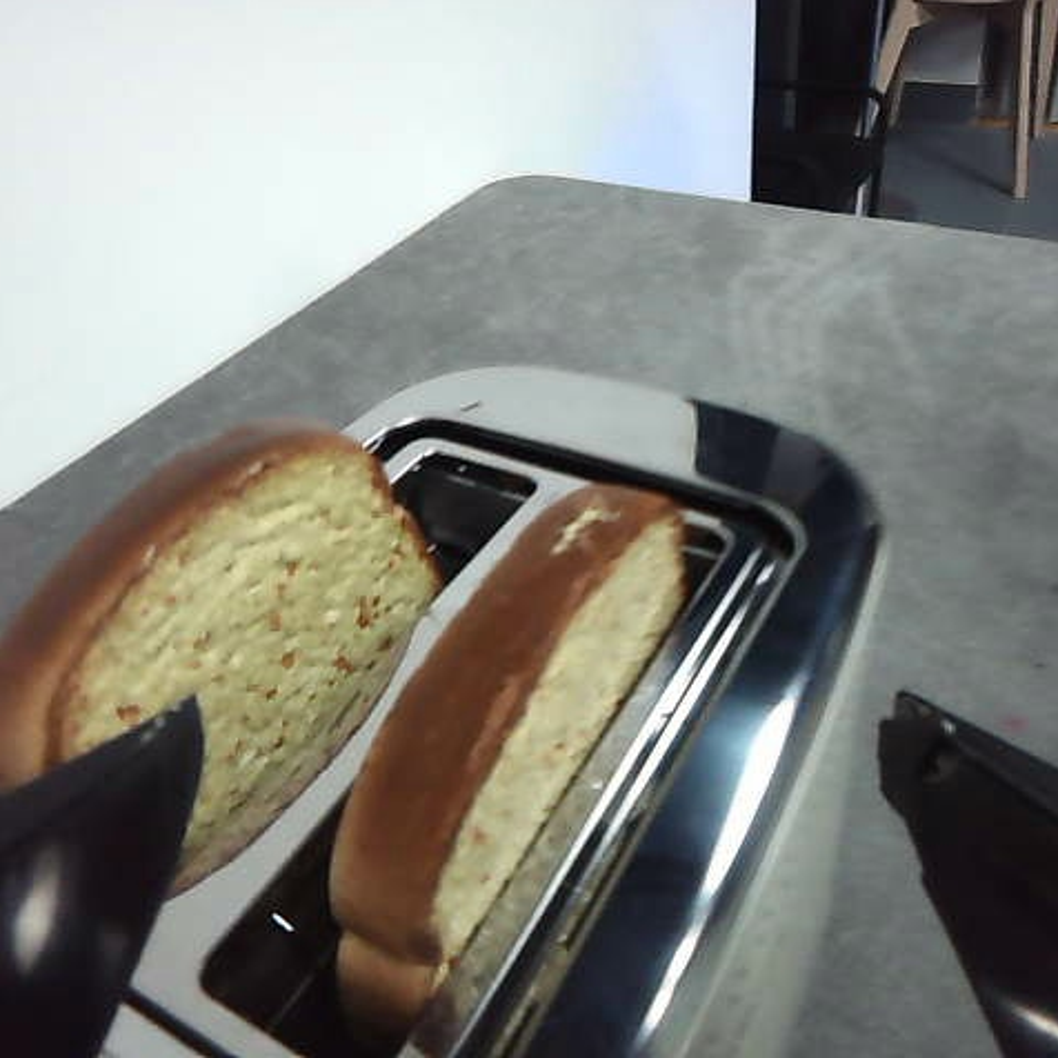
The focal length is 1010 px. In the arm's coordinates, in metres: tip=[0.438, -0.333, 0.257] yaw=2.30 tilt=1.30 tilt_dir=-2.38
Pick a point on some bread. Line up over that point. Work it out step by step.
Bread: pixel (261, 579)
Going straight down, the gripper lands at: (587, 948)
Gap right in the picture ≈ -0.064 m
Gap up in the picture ≈ 0.071 m
Picture right, in the arm's axes = (cos(yaw), sin(yaw)) = (cos(2.30), sin(2.30)) = (-0.666, 0.746)
Picture up, in the arm's axes = (-sin(yaw), cos(yaw)) = (-0.746, -0.666)
Move = gap right × picture right + gap up × picture up = -0.064 × (-0.666, 0.746) + 0.071 × (-0.746, -0.666) = (-0.010, -0.095) m
Goal = tip + move = (0.438, -0.333) + (-0.010, -0.095) = (0.428, -0.428) m
Distance to move = √((-0.010)² + (-0.095)²) = 0.096 m
Lined up to begin with (within 0.02 m)? 0.096 ≥ 0.02, so no
